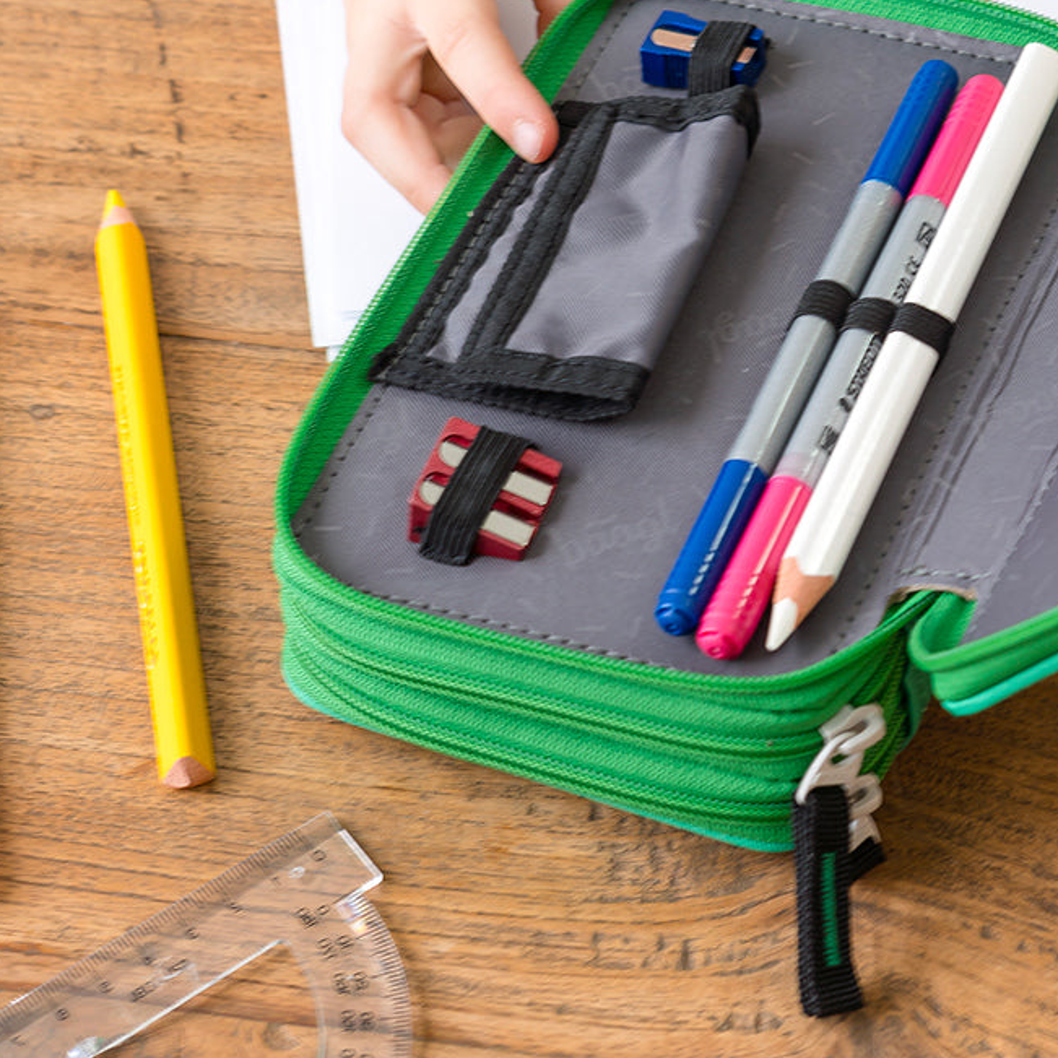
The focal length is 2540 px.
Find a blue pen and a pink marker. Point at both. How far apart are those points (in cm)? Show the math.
Blue pen: at (806, 346), depth ≈ 61.1 cm
Pink marker: at (841, 379), depth ≈ 60.4 cm
Gap across the image ≈ 1.1 cm
Depth gap = 61.1 − 60.4 = 0.7 cm
Straight-line distance = √(gap across the image² + depth gap²) = √(1.1² + 0.7²) = 1.3 cm
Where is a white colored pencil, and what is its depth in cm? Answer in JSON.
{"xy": [914, 355], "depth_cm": 60.3}
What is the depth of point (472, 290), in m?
0.634
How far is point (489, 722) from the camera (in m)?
0.589
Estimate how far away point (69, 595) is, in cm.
63.5
